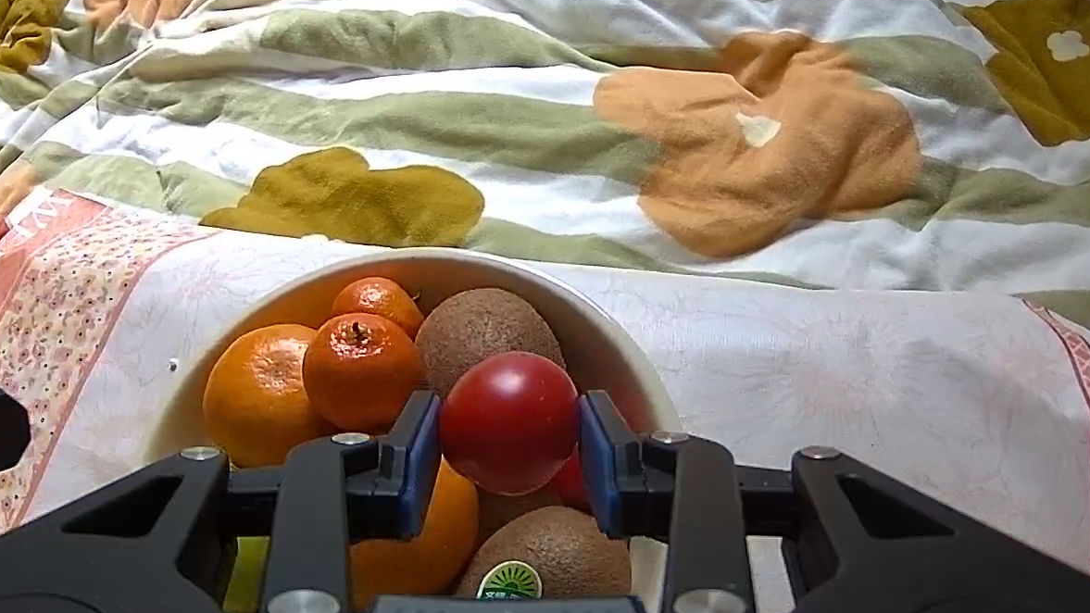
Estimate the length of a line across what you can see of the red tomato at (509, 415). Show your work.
True size ≈ 3.0 cm
Edges: (506, 352), (515, 497)
Size in pixels = √((515 - 506)² + (497 - 352)²) = 145 px
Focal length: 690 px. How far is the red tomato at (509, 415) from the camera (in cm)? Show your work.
Depth = focal length × true size / size in pixels = 690 × 3.0 / 145 = 14.3 cm
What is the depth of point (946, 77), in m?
0.510
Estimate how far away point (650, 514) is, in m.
0.095
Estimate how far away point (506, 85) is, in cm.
62.6
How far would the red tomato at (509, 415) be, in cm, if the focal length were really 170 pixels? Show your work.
Depth = focal length × true size / size in pixels = 170 × 3.0 / 145 = 3.5 cm
